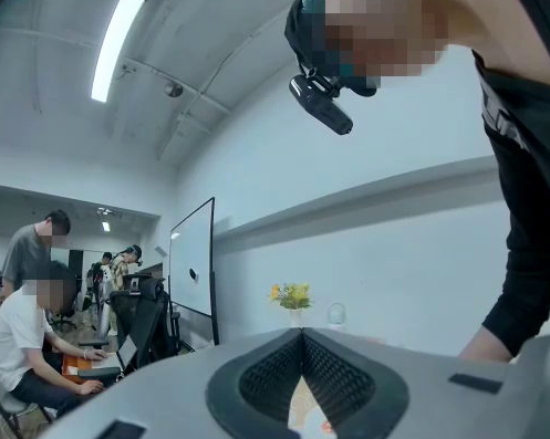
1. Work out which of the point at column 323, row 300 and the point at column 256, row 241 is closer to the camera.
the point at column 323, row 300
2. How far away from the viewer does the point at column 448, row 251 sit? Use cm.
47.9 centimetres
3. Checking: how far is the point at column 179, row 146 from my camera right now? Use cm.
258.4 centimetres
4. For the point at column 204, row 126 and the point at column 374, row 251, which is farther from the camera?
the point at column 204, row 126
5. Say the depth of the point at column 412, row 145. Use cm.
56.8 centimetres
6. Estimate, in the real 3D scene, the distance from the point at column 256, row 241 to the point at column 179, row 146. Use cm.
235.7 centimetres
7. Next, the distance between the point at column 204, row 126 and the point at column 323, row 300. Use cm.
252.6 centimetres
